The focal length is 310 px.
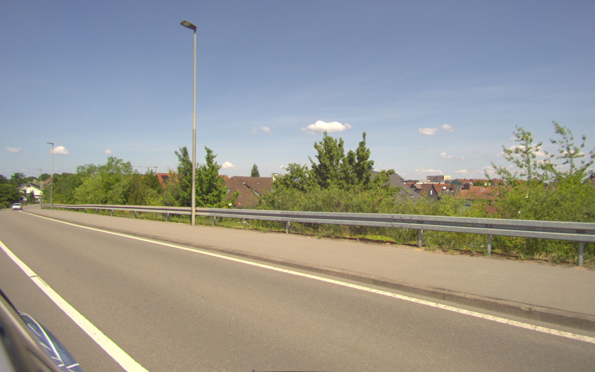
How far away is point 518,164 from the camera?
32.7ft

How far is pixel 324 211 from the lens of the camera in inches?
331

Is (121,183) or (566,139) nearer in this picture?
(566,139)

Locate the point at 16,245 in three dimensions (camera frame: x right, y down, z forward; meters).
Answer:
(-8.12, 1.73, 9.09)

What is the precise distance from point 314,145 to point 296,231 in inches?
258

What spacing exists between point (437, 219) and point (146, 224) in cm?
1198

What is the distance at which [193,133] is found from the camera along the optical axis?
1267 cm

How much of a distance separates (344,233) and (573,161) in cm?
739

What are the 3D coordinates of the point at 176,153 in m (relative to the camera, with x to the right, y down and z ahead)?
(-6.27, -1.63, 16.69)

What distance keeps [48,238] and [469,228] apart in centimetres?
1268

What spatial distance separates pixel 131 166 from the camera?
28.3m

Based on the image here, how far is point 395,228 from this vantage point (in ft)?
26.4

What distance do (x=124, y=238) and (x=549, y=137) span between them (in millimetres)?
14641

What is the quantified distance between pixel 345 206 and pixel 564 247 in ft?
16.1

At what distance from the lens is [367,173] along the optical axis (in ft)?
43.8

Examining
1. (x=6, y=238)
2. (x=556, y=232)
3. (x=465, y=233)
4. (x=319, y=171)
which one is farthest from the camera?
(x=319, y=171)

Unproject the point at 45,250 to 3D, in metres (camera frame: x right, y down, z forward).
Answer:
(-6.60, 1.68, 8.25)

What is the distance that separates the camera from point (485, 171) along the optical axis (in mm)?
10684

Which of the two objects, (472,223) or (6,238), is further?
(6,238)

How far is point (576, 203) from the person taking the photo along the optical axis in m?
6.87

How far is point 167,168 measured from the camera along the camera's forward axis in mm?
24273

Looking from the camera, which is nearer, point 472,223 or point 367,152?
point 472,223

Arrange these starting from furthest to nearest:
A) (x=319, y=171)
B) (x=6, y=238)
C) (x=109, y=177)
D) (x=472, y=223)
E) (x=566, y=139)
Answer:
(x=109, y=177) → (x=319, y=171) → (x=6, y=238) → (x=566, y=139) → (x=472, y=223)
